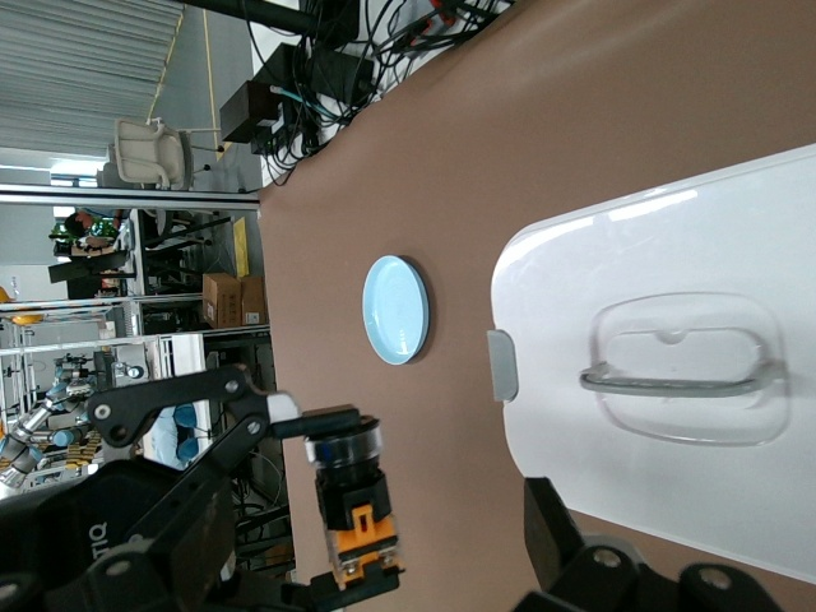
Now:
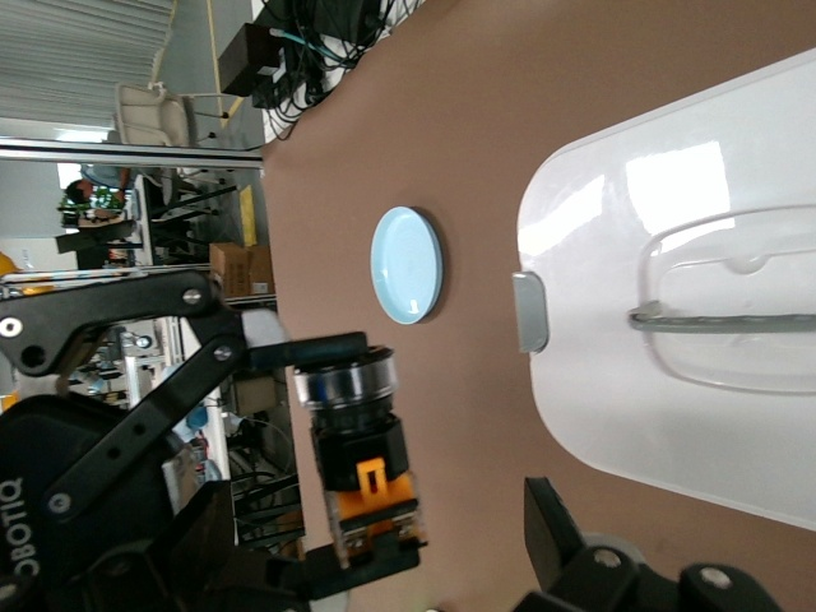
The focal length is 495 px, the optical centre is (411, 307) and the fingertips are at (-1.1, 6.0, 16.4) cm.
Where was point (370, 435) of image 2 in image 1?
[362, 487]
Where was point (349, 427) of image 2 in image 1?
[346, 481]
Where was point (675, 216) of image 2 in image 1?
[618, 292]
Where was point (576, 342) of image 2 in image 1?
[540, 393]
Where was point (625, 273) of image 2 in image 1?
[579, 337]
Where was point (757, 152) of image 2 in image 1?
[680, 247]
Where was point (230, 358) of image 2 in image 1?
[259, 432]
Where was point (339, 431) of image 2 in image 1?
[338, 484]
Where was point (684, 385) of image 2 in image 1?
[624, 433]
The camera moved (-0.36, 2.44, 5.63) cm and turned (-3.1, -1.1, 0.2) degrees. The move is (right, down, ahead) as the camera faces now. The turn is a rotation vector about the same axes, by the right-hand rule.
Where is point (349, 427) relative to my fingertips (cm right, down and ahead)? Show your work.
Match in image 1: (346, 481)
Lens distortion: small
Corrected for the turn = (346, 481) rotated by (3.1, 1.1, -0.2) degrees = (357, 451)
Parallax in y = 451 - 427 = 24 px
Pixels from centre = 451 - 307 = 144 px
Depth = (focal length * move down - pixels from centre * move ahead) / parallax = (495 * 2.44 - 144 * 5.63) / 24 = (1207.8 - 810.72) / 24 = 397.08 / 24 = 16.5 cm
Right of the camera = (x - centre x) * depth / focal length = (349 - 411) * 16.5 / 495 = -2.1 cm
Down from the camera = (y - centre y) * depth / focal length = (427 - 307) * 16.5 / 495 = 4.0 cm
From the fingertips = (right, down, depth) - fingertips = (-2.1, 4.0, 16.5) - (-1.1, 6.0, 16.4) = (-1.0, -2.0, 0.1) cm
Between the fingers? no
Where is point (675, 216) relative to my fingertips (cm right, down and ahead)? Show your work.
Match in image 1: (618, 292)
Lens distortion: small
Corrected for the turn = (618, 292) rotated by (3.1, 1.1, -0.2) degrees = (630, 264)
Parallax in y = 264 - 216 = 48 px
Pixels from centre = 264 - 307 = -43 px
Depth = (focal length * move down - pixels from centre * move ahead) / parallax = (495 * 2.44 - (-43) * 5.63) / 48 = (1207.8 - (-242.09)) / 48 = 1449.89 / 48 = 30.2 cm
Right of the camera ~ 16.2 cm
Down from the camera ~ -5.7 cm
From the fingertips = (right, down, depth) - fingertips = (16.2, -5.7, 30.2) - (-1.1, 6.0, 16.4) = (17.3, -11.7, 13.8) cm
Between the fingers? no
